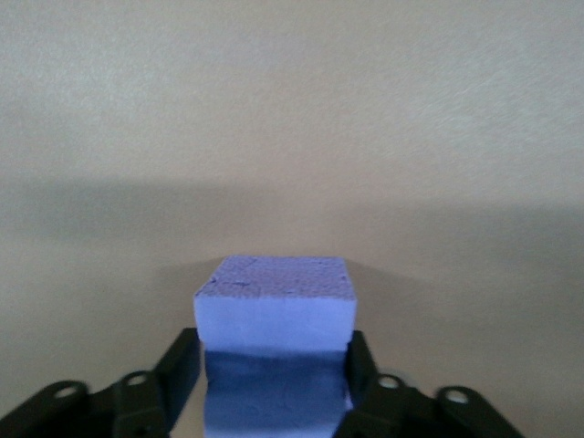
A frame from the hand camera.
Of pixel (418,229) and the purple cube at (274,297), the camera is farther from pixel (418,229).
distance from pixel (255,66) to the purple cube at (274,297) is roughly 10.9 cm
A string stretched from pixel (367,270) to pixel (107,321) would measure 14.7 cm.
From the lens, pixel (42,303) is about 19.7 cm away.
